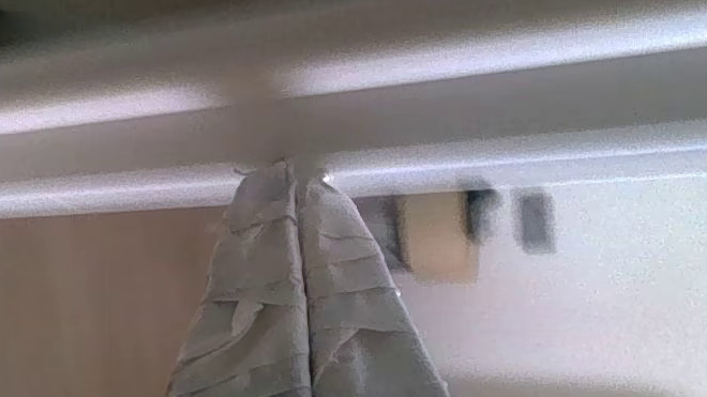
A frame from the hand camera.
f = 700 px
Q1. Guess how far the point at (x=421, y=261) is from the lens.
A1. about 97.6 in

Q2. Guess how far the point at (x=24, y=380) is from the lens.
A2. about 43.6 in

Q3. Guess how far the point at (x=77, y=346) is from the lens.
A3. about 49.8 in

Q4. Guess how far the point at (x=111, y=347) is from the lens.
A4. about 54.3 in

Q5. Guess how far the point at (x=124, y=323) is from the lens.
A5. about 56.4 in

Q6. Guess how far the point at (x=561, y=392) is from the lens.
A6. about 95.7 in

